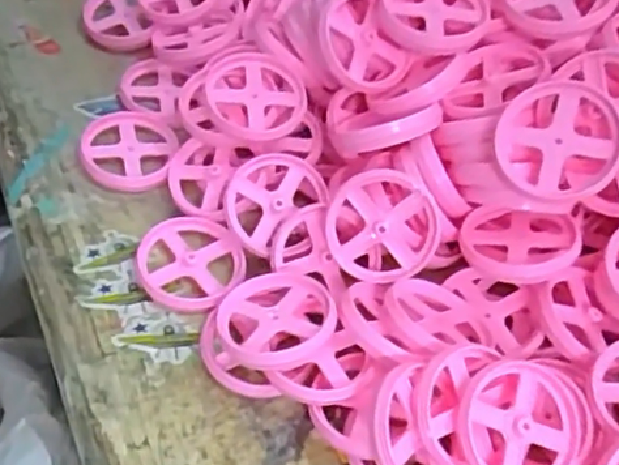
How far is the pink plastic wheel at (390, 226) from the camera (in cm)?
43.0
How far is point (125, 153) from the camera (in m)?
0.50
